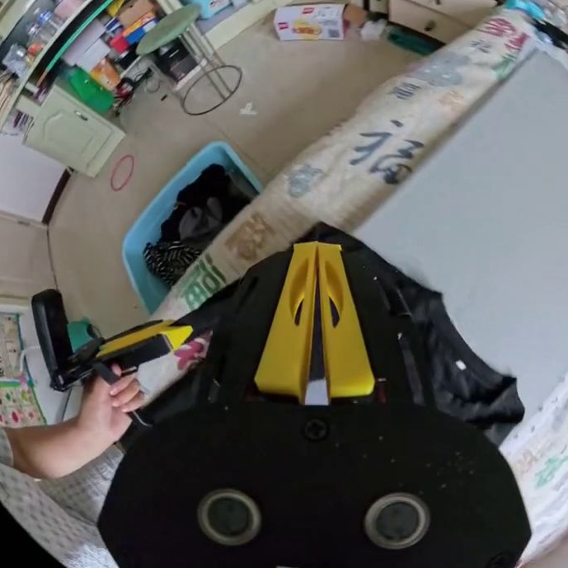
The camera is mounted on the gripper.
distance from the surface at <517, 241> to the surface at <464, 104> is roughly 23.9 centimeters
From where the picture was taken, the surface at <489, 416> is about 20.4 centimeters away.
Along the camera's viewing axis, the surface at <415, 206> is 25.1 centimeters out.
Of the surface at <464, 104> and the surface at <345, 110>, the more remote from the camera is the surface at <345, 110>.
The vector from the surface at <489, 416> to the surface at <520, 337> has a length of 11.5 centimeters.
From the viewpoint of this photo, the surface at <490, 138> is 20.9 centimeters away.
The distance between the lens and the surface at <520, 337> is 20.1 centimeters.
